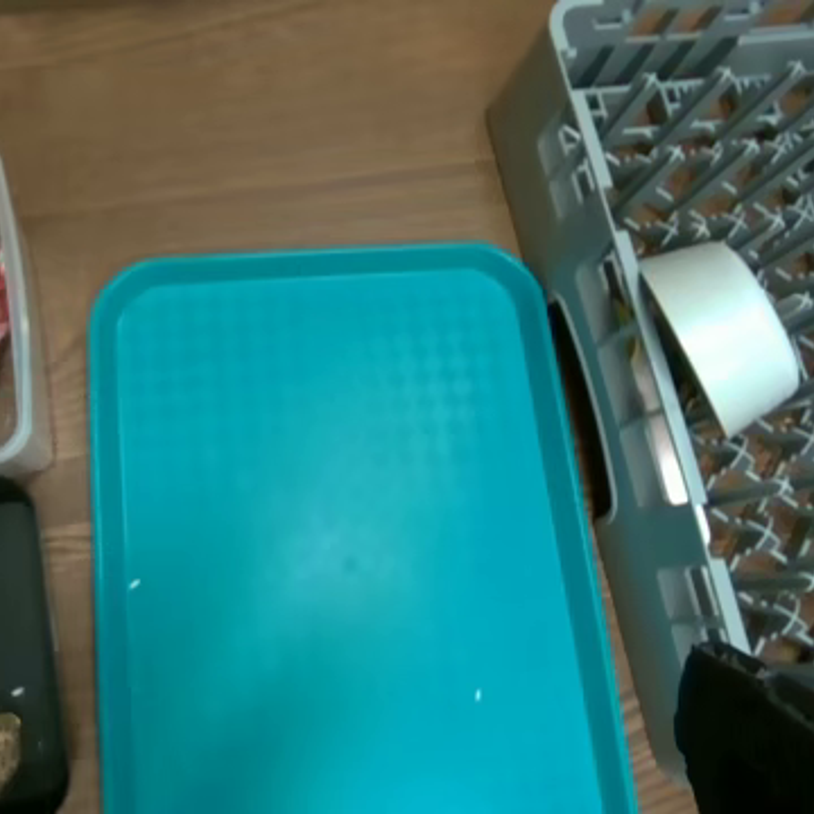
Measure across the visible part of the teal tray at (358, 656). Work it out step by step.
True size ≈ 30.4 cm
Edge pixels: (95, 542), (586, 526)
Size in pixels = √((586 − 95)² + (542 − 526)²) = 491 px
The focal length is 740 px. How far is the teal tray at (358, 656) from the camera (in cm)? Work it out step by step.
Distance from the camera = focal length × true size / size in pixels = 740 × 30.4 / 491 = 45.8 cm
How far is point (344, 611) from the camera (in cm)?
45.0
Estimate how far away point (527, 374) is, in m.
0.50
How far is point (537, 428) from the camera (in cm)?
49.3
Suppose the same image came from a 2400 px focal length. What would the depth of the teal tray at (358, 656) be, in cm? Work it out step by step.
Distance from the camera = focal length × true size / size in pixels = 2400 × 30.4 / 491 = 148.6 cm
